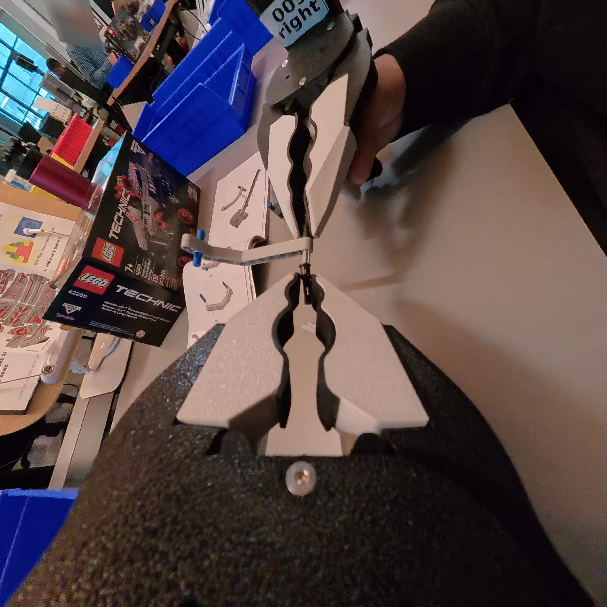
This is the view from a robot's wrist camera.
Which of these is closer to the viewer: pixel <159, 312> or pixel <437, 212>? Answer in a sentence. Pixel <437, 212> is in front.
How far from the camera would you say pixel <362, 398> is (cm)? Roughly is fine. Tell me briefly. 7 cm from the camera.
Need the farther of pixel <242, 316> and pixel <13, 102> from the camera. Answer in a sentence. Pixel <13, 102> is further away.
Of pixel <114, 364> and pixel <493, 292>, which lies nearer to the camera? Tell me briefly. Pixel <493, 292>, by the look of it.
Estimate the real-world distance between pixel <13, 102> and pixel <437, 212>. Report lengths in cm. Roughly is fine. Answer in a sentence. It comes to 751 cm.
